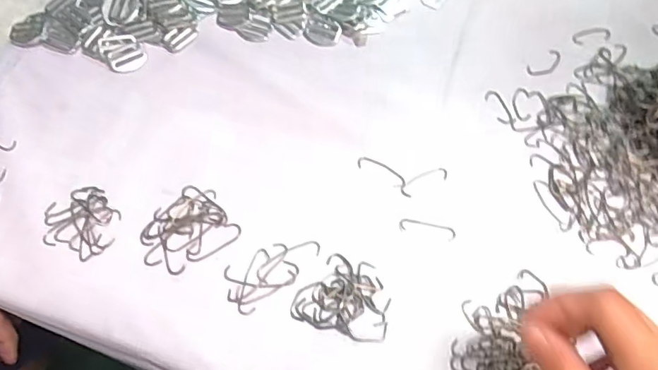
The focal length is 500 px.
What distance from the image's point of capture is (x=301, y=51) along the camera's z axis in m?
0.45

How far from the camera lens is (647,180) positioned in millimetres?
393

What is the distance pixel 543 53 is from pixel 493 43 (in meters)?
0.04

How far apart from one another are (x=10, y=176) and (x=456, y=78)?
37.8 centimetres

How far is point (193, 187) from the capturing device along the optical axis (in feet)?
1.27

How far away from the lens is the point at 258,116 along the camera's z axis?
42.5 cm

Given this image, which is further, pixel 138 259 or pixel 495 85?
pixel 495 85

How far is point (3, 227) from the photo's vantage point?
0.37 metres

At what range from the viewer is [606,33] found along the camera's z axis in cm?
46.0

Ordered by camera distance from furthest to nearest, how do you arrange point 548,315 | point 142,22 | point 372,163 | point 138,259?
point 142,22 > point 372,163 > point 138,259 > point 548,315

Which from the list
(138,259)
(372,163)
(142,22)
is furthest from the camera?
(142,22)

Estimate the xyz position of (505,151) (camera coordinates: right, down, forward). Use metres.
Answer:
(0.145, -0.028, 0.407)

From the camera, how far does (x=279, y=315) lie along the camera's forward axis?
0.34 metres

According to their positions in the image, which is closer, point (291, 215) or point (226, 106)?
point (291, 215)

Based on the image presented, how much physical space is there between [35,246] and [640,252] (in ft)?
1.45

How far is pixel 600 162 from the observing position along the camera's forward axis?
0.40 m

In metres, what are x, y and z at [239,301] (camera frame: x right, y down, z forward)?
(-0.063, 0.082, 0.349)

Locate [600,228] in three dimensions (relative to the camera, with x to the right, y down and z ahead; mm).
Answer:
(206, 33, 376)

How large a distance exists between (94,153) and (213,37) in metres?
0.15

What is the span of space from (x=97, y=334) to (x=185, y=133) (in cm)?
16.8

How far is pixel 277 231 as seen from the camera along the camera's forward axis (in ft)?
1.22

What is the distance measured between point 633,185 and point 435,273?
178mm

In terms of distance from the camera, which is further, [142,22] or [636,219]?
[142,22]
